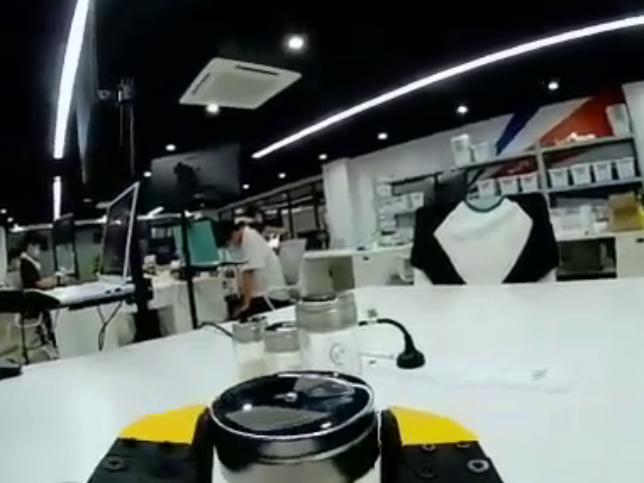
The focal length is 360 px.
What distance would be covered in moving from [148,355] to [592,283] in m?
0.99

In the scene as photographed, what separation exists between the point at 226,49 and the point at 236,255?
6.132ft

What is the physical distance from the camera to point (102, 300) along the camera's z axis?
66.3 centimetres

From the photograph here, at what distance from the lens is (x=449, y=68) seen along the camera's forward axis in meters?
3.21

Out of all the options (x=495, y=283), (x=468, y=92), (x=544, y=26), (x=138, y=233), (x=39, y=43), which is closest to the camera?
(x=138, y=233)

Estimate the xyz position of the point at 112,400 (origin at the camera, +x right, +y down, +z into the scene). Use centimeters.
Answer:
(-26.6, 20.6, 37.0)

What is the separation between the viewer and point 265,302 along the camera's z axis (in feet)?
8.23

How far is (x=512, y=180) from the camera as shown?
4460mm

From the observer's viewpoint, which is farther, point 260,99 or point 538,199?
point 260,99

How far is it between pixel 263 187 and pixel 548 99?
472.8 centimetres

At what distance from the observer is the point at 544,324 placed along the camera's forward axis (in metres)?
0.48

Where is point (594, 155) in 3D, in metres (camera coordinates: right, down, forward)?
(3.587, -1.142, 3.590)

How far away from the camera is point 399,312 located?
2.481ft

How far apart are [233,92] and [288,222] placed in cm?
283.6

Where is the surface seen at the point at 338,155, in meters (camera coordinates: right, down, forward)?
(0.274, -1.424, 5.785)

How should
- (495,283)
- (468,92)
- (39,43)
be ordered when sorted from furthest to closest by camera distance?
(468,92)
(39,43)
(495,283)

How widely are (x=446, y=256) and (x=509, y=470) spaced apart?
3.040ft

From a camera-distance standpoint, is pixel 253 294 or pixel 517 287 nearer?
pixel 517 287

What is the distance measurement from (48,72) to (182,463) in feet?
11.99

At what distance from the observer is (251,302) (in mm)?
2453

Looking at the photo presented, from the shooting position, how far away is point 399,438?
0.273 feet

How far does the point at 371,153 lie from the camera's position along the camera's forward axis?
5817 millimetres

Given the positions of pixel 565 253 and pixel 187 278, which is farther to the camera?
pixel 565 253
